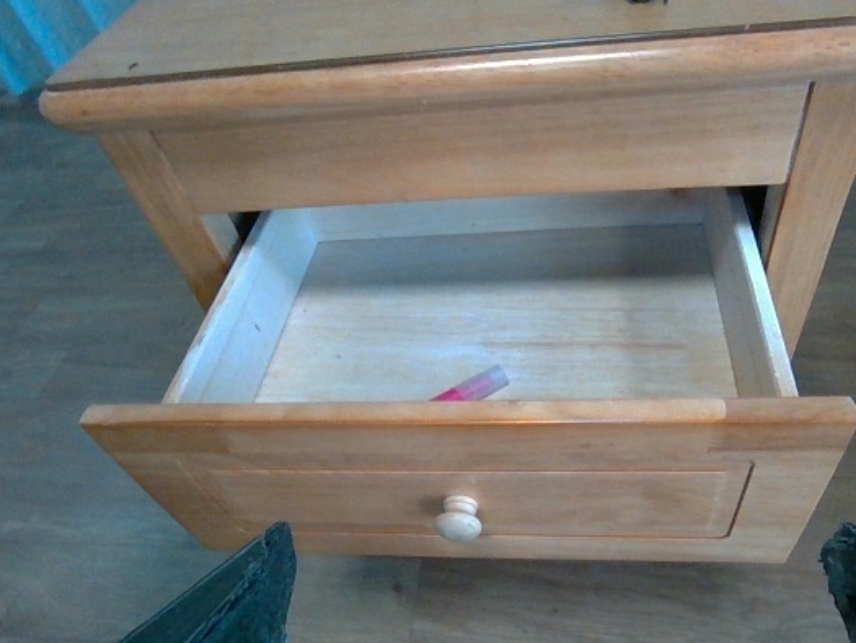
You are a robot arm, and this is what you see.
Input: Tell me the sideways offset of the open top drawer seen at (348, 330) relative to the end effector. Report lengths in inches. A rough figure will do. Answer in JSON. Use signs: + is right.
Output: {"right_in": -5}
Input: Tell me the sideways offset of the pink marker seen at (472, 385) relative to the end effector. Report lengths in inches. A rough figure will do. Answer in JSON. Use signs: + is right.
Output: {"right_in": -1}
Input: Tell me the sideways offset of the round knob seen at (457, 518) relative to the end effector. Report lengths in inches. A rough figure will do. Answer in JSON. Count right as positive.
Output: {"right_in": -1}
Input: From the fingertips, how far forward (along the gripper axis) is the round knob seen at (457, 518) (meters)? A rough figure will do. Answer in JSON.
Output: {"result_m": 0.18}
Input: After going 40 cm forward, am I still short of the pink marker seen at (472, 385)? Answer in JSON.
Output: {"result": false}
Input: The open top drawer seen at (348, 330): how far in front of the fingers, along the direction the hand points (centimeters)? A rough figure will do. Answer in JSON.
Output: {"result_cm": 39}
